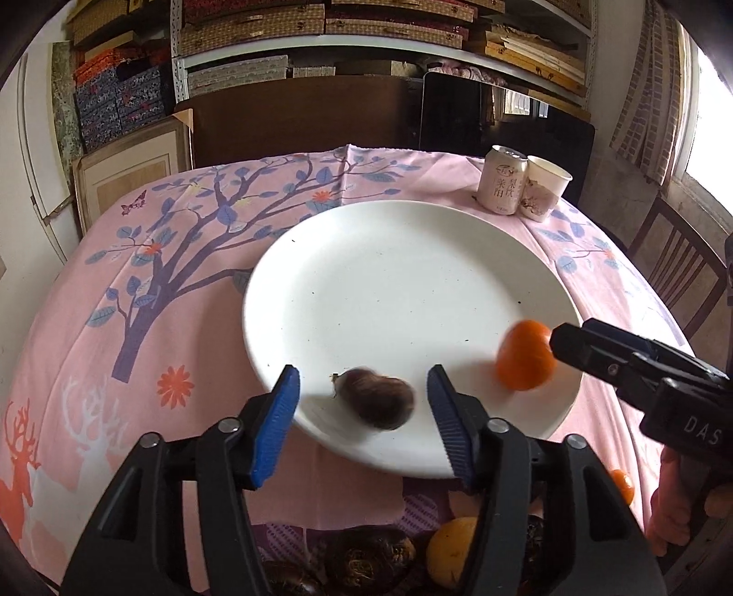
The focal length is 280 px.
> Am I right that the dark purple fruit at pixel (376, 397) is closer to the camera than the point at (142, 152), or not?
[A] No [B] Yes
[B]
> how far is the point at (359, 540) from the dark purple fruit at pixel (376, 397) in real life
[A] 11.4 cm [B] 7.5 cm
[B]
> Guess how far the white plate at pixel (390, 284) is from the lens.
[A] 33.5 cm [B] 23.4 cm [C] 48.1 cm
[B]
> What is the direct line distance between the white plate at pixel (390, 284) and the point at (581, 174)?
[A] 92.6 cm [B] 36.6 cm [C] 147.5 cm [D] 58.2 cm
[C]
